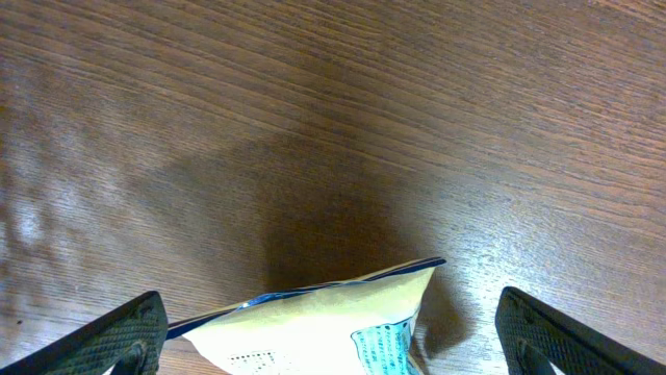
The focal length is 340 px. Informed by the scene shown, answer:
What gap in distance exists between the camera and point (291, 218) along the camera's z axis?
20.2cm

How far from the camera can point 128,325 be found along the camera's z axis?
0.252ft

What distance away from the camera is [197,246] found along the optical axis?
20.6 centimetres

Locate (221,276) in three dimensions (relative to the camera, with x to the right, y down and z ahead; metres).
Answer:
(-0.072, 0.056, 0.215)

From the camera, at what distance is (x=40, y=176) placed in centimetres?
18.6

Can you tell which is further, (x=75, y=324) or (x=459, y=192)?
(x=75, y=324)

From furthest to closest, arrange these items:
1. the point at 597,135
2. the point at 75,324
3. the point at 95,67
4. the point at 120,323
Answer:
the point at 75,324 > the point at 597,135 > the point at 95,67 > the point at 120,323

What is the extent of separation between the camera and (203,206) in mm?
197

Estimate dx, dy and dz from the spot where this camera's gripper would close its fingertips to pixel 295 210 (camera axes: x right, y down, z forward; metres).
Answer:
(-0.022, -0.020, 0.105)

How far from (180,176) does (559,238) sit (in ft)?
0.775

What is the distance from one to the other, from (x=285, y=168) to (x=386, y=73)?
2.92 inches

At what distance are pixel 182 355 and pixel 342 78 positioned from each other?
21.8 centimetres

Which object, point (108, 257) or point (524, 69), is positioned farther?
point (108, 257)

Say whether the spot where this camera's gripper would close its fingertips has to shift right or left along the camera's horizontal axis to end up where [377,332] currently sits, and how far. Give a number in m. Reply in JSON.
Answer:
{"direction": "right", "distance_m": 0.022}

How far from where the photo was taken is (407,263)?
21.7 cm

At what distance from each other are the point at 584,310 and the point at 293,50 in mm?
265

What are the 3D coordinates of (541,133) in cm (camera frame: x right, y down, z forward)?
(11.7, -3.1, 18.9)

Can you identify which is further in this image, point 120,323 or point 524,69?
point 524,69

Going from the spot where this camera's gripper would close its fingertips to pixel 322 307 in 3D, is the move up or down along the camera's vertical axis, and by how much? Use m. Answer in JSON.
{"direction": "down", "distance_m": 0.021}

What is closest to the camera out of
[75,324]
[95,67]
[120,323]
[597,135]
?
[120,323]

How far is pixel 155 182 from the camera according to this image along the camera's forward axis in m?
0.190

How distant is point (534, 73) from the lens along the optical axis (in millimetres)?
177

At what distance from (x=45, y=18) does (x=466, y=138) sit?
0.218 meters

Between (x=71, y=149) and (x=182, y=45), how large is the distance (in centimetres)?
8.5

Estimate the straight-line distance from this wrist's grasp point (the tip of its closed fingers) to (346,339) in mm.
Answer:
79

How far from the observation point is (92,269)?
20.9cm

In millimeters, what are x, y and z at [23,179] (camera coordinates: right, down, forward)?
(-173, -5, 186)
